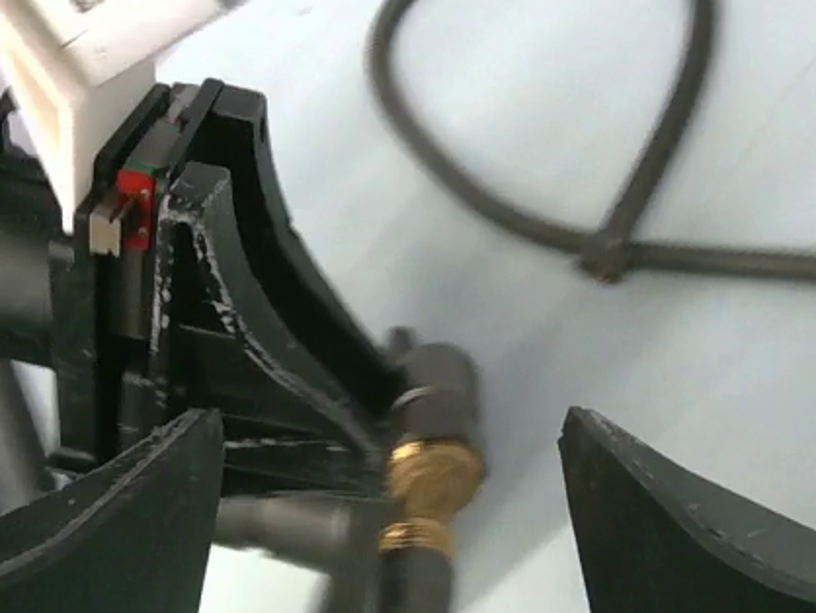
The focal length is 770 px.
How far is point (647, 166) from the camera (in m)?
0.339
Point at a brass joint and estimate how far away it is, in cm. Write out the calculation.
Position in the image: (434, 475)
Edges: (389, 483), (479, 483)
Size in the image = 479 - 389 = 90 px
True size ≈ 2.5 cm
Distance from the camera = focal length * true size / size in the image = 770 * 2.5 / 90 = 21.4 cm
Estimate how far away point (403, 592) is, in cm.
18.1
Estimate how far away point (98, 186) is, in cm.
16.7
